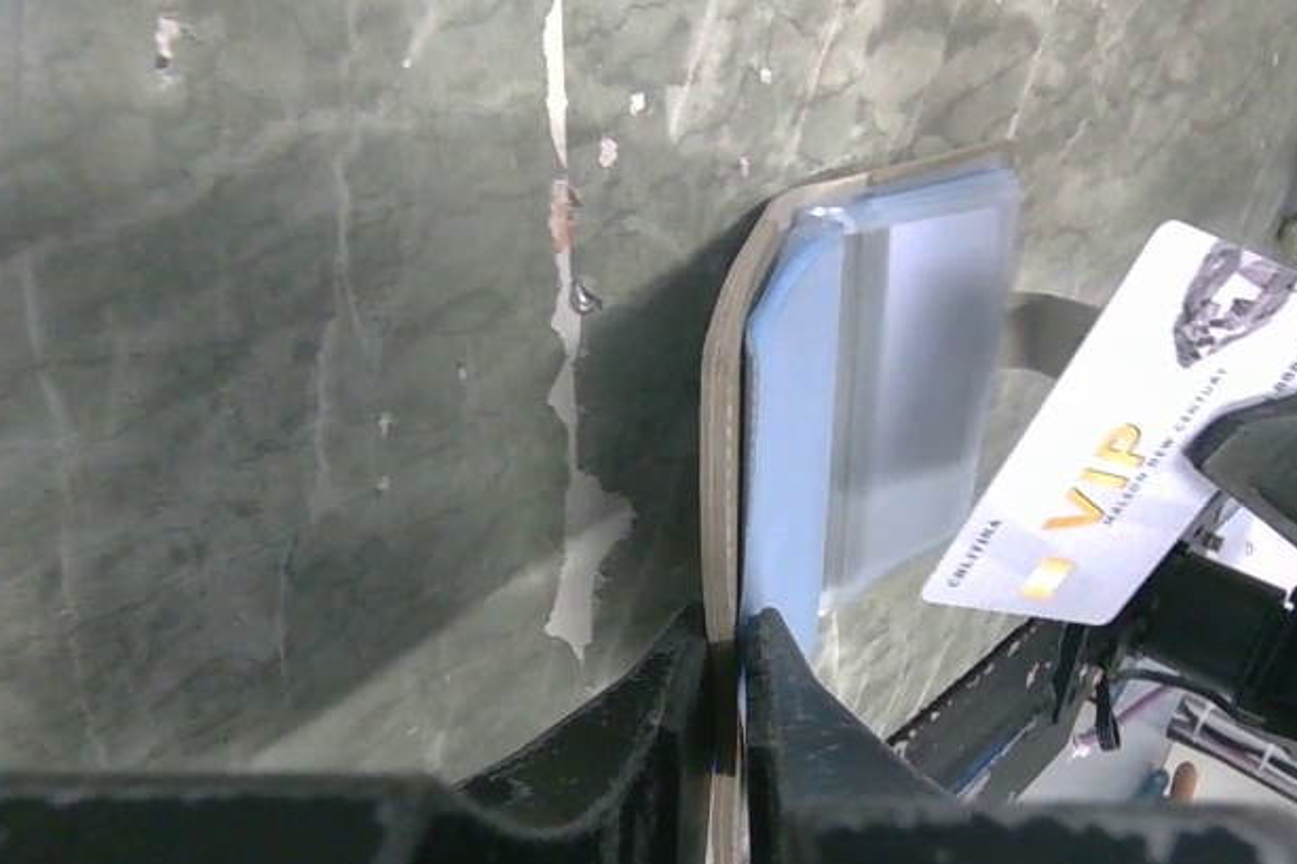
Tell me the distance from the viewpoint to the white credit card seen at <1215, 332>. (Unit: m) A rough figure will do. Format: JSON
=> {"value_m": 0.17}
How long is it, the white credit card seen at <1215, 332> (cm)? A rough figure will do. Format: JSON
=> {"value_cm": 9}
